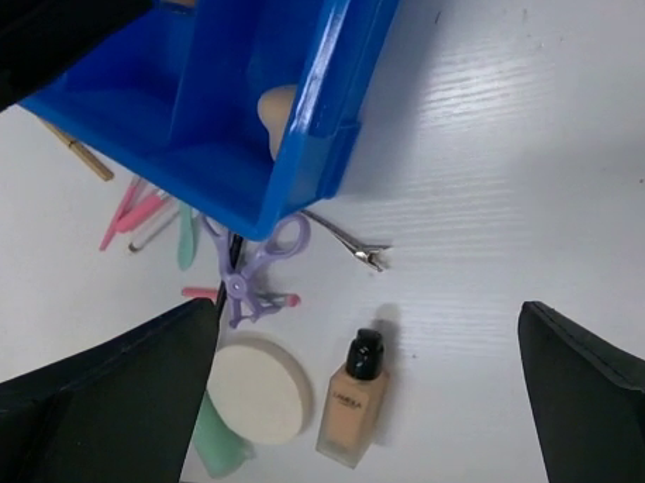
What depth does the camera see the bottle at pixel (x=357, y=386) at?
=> 35.7 cm
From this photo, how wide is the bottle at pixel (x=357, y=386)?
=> 3.7 cm
